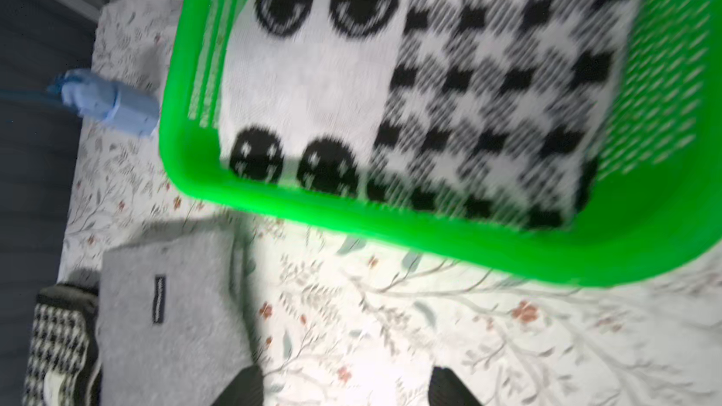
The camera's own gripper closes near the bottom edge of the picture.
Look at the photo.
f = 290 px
Is the basket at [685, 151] positioned to the left or right of the gripper in this frame?
Answer:
right
Would a 83 millimeters advance of the TCP along its approach vector fall short of the white knit cloth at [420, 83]?
Answer:
yep
Tool frame: the basket's up/down offset from the tool axis?
Answer:
53 millimeters up
